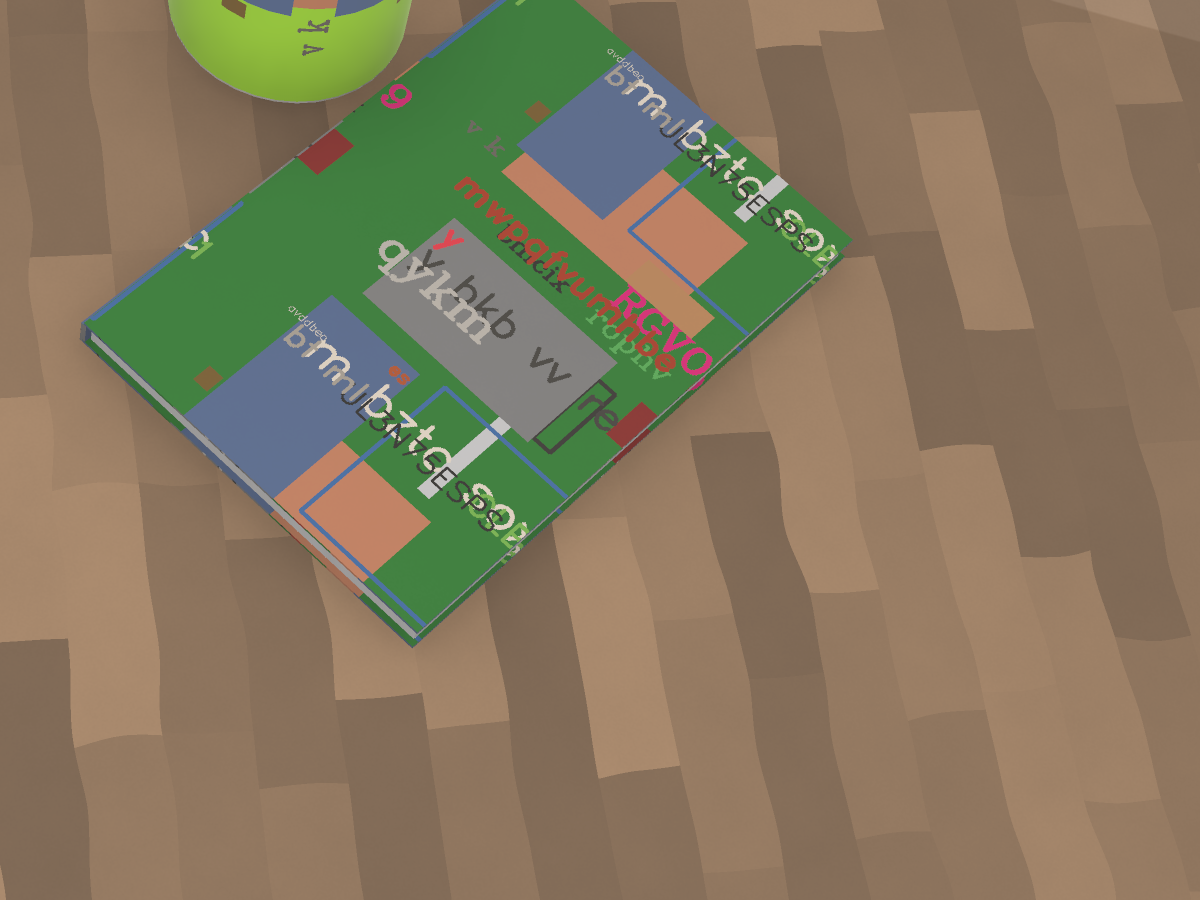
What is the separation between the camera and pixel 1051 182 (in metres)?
0.998

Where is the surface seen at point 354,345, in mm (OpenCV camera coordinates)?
(-71, -30, 907)

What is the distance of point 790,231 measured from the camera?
0.956 m

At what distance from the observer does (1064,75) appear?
1020 millimetres

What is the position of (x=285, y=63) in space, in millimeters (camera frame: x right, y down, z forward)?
(-94, -115, 933)

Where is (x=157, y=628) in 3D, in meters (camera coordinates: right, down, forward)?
(-0.122, 0.049, 0.864)

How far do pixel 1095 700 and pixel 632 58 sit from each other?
24.6 centimetres

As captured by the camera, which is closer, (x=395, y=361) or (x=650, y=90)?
(x=395, y=361)

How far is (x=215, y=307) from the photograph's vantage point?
90.4cm

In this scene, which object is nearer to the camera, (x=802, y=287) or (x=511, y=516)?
(x=511, y=516)

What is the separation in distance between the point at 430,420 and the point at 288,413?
0.041m

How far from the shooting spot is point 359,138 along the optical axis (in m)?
0.942

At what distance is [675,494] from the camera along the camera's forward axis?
917 millimetres

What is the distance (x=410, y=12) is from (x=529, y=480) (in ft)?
0.568

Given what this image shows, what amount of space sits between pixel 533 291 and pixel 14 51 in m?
0.175

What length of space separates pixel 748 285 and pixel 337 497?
148mm

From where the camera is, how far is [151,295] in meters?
0.902

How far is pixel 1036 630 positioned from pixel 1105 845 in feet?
0.223

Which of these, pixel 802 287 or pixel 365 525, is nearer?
pixel 365 525

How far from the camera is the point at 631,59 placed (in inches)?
38.42

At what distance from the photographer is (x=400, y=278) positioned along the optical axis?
3.023ft
